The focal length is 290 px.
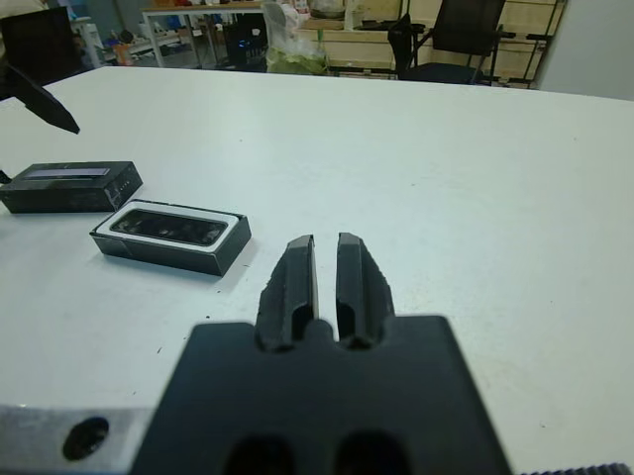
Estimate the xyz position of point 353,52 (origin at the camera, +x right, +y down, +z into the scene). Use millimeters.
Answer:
(187, -1458, 2123)

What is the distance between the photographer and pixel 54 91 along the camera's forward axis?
592mm

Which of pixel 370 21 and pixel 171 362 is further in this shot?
pixel 370 21

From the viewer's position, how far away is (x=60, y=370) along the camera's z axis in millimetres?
159

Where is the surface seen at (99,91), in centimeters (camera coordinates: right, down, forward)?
(-45.5, -32.5, 57.7)

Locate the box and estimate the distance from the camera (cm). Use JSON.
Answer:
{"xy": [213, 258], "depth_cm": 20.1}

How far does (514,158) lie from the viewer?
1.107 feet

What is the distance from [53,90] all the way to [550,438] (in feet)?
3.054

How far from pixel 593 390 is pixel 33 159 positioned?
0.586 metres

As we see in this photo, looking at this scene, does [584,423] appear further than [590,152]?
No

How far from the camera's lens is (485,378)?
156 millimetres

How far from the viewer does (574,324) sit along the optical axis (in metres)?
0.178

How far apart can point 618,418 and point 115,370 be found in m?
0.261

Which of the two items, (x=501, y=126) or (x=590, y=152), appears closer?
(x=590, y=152)

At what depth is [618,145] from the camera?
1.195ft

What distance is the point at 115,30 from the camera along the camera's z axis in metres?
3.325

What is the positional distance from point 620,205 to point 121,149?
1.826 feet

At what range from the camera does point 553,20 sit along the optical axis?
5.911ft
